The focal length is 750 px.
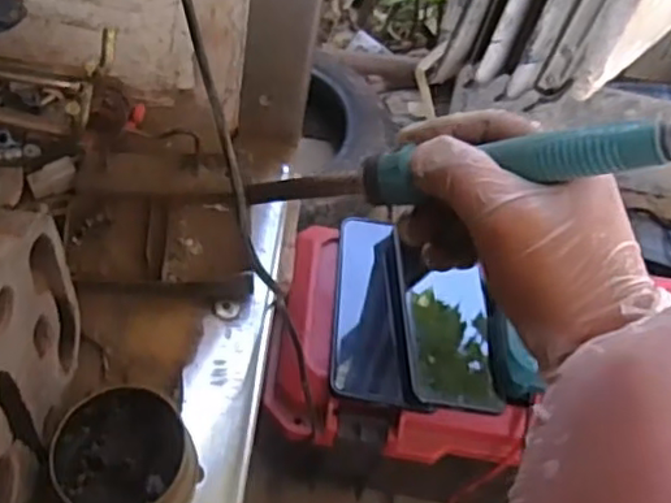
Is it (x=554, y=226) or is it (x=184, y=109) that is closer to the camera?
(x=554, y=226)

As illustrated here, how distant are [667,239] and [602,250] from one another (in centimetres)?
64.2

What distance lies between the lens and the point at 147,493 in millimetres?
338

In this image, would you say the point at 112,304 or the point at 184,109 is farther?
the point at 184,109

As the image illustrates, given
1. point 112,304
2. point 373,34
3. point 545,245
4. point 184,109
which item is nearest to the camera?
point 545,245

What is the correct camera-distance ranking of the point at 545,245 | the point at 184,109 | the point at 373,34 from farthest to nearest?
the point at 373,34 → the point at 184,109 → the point at 545,245

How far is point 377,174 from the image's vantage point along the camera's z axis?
355 millimetres

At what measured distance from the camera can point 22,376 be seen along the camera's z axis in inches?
11.64

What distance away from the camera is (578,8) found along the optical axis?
20.18 inches

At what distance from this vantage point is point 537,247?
0.302m

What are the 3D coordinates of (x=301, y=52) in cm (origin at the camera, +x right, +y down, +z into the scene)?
(-2.3, -12.3, 45.6)

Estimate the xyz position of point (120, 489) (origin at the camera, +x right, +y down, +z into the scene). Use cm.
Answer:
(-10.1, 11.1, 34.2)

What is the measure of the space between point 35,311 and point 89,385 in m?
0.097

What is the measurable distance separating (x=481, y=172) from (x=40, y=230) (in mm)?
178

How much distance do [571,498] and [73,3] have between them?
1.260ft

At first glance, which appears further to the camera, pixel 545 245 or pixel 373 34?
pixel 373 34

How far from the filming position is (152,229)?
43.3 cm

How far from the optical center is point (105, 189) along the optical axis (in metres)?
0.434

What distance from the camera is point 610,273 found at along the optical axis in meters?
0.308

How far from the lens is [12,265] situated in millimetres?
265

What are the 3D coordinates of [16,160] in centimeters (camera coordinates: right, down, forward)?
(-20.5, -5.8, 44.8)

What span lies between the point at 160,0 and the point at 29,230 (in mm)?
202

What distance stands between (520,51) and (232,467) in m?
0.348
